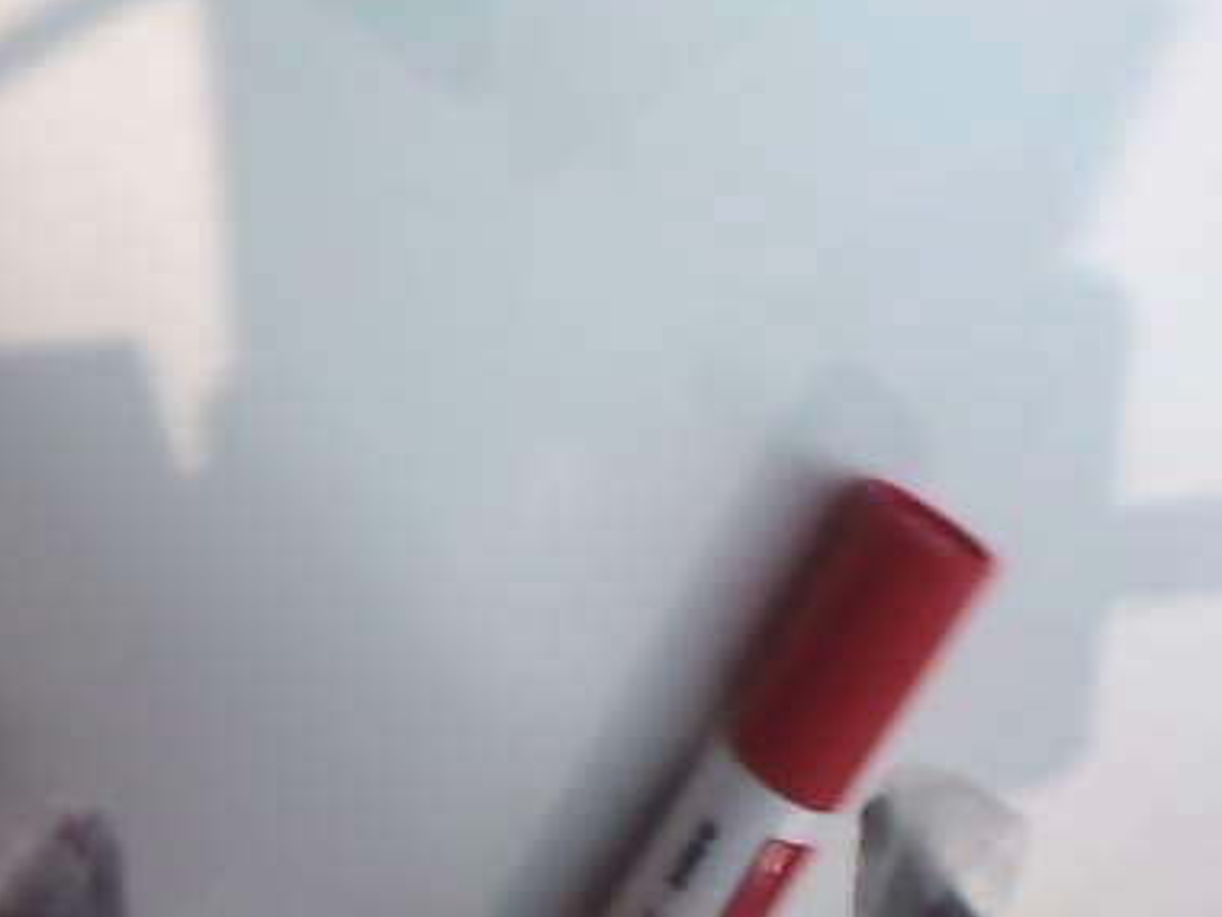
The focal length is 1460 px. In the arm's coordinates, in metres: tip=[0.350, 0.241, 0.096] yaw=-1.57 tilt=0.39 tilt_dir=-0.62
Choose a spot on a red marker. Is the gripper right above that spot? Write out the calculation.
Red marker: pixel (892, 577)
Spot straight below the gripper: (419, 472)
Error right in the picture ~ 0.049 m
Error up in the picture ~ -0.012 m
Picture right, in the arm's axes = (cos(yaw), sin(yaw)) = (cos(-1.57), sin(-1.57)) = (0.001, -1.000)
Picture up, in the arm's axes = (-sin(yaw), cos(yaw)) = (1.000, 0.001)
Move = error right * picture right + error up * picture up = 0.049 * (0.001, -1.000) + (-0.012) * (1.000, 0.001) = (-0.012, -0.049) m
New position = tip + move = (0.350, 0.241) + (-0.012, -0.049) = (0.338, 0.192) m
Length of the move = sqrt((-0.012)**2 + (-0.049)**2) = 0.050 m
Lined up (within 0.02 m)? 0.050 >= 0.02, so no
